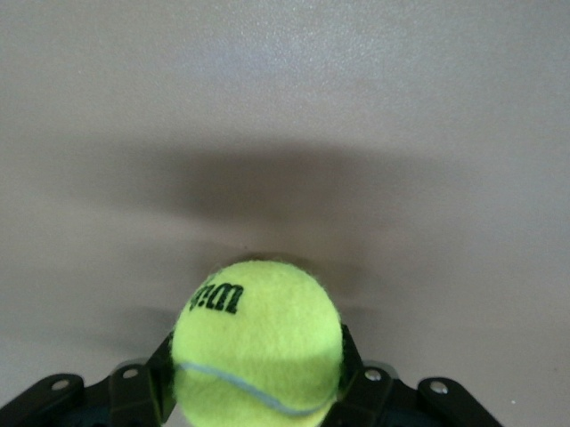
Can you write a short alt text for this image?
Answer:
A yellow-green tennis ball sits between black gripper fingers over a plain grey surface.
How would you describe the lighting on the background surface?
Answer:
The grey surface is dimly lit, with soft, blurry shadows across the middle.
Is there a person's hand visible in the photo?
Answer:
No, there isn't.
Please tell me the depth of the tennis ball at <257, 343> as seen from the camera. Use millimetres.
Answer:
105 millimeters.
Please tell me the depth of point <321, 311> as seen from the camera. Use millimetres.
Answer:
117 millimeters.
